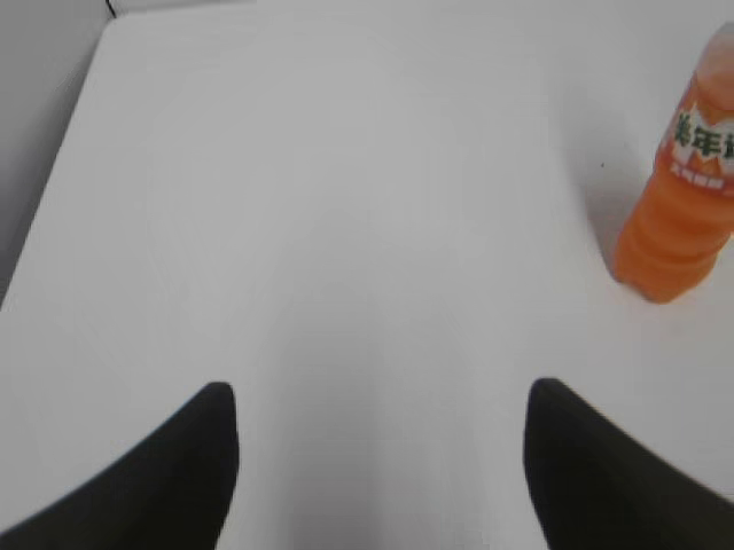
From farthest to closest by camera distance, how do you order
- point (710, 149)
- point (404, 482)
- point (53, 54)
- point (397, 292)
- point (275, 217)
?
point (53, 54)
point (275, 217)
point (397, 292)
point (404, 482)
point (710, 149)

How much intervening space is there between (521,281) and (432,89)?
9.54 inches

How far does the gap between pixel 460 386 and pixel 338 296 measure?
11.7 centimetres

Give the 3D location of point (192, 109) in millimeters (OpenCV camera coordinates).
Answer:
(-185, -155, 599)

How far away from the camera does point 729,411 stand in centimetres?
35.5

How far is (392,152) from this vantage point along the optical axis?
525 millimetres

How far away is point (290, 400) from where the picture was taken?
0.392 metres

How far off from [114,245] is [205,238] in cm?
8.3

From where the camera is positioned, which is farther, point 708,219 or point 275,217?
point 275,217

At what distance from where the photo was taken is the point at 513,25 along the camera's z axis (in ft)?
2.030

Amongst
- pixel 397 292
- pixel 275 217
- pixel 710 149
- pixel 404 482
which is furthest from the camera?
pixel 275 217

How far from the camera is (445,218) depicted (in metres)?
0.472

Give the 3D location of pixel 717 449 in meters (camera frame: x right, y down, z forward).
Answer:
(0.210, 0.116, 0.342)

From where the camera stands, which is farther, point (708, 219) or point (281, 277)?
point (281, 277)

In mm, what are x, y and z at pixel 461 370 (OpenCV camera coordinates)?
(65, 79, 390)

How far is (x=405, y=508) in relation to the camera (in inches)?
13.45

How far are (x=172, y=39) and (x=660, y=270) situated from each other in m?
0.595

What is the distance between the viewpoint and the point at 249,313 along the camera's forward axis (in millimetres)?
438

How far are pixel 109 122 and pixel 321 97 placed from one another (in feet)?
0.746

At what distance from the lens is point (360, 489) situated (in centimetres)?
35.1

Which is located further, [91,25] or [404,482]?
[91,25]

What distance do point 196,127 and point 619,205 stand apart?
0.408 metres

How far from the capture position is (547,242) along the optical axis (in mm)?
446
